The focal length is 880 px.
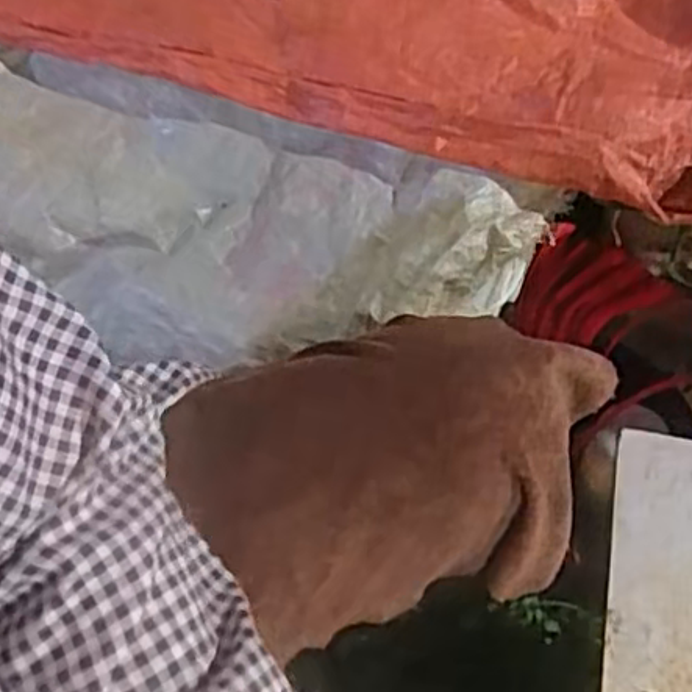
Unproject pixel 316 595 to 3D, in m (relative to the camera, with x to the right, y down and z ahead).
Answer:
(-0.015, 0.128, 0.483)

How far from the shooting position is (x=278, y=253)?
64.0 cm

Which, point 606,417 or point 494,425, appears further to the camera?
point 606,417

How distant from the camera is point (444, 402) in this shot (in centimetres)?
45.6

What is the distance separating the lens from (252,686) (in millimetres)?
365

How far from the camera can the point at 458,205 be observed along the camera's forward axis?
0.601 meters

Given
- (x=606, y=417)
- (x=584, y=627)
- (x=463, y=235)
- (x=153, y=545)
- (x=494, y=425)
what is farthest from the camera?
(x=584, y=627)

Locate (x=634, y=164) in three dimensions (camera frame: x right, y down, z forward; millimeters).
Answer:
(204, -128, 608)

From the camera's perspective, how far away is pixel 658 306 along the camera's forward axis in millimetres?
804

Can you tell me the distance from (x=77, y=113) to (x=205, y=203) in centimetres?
12.4

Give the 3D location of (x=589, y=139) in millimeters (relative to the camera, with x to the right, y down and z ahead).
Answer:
(170, -144, 602)

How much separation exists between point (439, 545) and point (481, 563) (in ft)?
0.177

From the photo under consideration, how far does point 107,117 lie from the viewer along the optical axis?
665mm

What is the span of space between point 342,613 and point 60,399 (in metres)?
0.217

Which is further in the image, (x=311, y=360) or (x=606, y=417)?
(x=606, y=417)

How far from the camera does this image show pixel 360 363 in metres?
0.474

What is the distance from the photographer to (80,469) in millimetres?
364

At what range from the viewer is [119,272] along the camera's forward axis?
650 millimetres

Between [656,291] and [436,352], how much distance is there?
392 millimetres

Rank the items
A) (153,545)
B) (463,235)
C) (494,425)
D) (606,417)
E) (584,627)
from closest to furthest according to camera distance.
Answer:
(153,545) → (494,425) → (463,235) → (606,417) → (584,627)

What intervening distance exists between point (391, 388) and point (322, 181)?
237mm

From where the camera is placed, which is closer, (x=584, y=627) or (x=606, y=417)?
(x=606, y=417)

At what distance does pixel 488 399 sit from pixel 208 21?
14.63 inches
